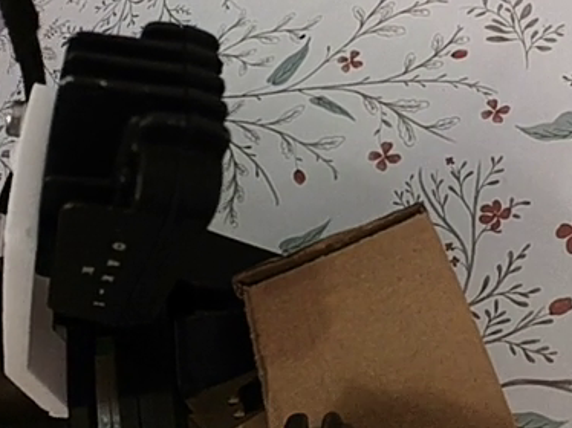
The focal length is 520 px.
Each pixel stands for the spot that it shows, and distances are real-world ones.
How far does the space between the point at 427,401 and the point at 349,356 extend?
2.0 centimetres

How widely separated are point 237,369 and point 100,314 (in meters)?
0.044

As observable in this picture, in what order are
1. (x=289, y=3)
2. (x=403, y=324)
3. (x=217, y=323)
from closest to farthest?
(x=403, y=324) → (x=217, y=323) → (x=289, y=3)

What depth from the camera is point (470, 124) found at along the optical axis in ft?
0.721

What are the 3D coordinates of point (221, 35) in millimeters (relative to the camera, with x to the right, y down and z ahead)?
(-42, -113, 316)

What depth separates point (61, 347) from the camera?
0.381ft

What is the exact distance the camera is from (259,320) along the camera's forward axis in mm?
121

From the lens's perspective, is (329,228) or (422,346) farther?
(329,228)

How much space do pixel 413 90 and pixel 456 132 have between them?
3.2cm

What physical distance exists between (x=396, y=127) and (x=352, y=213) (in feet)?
0.150

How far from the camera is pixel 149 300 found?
0.296 feet

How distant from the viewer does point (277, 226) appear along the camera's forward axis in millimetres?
242

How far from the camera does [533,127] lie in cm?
20.6

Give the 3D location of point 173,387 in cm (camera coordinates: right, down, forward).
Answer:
(-2.7, 4.2, 11.8)

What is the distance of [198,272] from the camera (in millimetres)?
135

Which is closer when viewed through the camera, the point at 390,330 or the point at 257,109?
the point at 390,330

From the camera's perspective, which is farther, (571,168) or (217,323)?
(571,168)

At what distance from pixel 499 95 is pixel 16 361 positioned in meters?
0.213

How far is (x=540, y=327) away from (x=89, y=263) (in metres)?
0.163

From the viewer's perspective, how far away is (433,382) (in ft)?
0.329

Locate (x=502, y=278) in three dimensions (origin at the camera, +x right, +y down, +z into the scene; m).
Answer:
(0.083, 0.026, 0.189)

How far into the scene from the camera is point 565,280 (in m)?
0.178

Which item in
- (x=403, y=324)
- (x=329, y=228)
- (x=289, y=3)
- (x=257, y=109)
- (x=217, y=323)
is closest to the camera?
(x=403, y=324)
